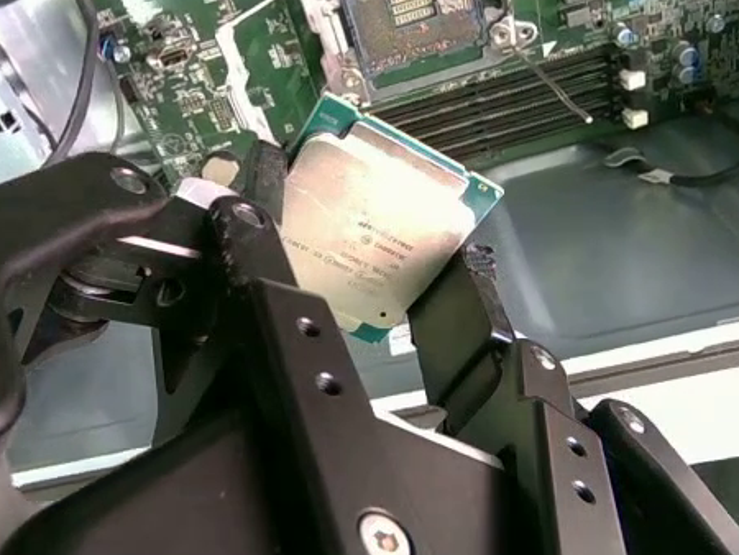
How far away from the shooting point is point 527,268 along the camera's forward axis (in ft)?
0.913

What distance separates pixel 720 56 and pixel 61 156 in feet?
0.977

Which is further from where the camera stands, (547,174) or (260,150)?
(547,174)

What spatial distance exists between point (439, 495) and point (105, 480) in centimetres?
4.1

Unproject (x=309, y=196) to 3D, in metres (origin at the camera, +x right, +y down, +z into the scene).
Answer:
(-0.013, -0.018, 0.139)

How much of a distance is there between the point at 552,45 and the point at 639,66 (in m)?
0.039

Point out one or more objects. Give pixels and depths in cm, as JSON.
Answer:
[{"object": "cpu cover", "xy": [266, 50], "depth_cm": 29.7}]

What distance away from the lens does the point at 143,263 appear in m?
0.102

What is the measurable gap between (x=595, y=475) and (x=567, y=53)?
25.6 centimetres

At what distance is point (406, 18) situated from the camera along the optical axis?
0.953 feet

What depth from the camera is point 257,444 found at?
0.075 m

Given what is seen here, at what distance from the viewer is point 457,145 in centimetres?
32.9

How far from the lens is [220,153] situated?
12.78 inches

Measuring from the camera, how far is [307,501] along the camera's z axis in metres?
0.065

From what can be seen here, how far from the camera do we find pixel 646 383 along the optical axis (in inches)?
8.75

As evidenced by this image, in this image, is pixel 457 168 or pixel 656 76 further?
pixel 656 76

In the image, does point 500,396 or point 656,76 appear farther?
point 656,76

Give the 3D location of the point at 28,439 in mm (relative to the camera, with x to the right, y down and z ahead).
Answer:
(-147, 70, 270)
